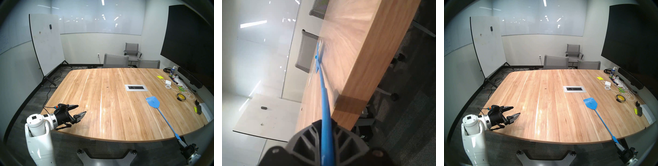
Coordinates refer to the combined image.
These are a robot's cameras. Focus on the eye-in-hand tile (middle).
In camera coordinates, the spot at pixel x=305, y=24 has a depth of 271 cm.
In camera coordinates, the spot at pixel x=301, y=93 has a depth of 341 cm.
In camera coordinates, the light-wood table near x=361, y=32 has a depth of 12 cm.
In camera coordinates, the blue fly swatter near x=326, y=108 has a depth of 13 cm.
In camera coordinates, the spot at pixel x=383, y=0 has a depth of 10 cm.
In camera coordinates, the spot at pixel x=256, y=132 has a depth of 221 cm.
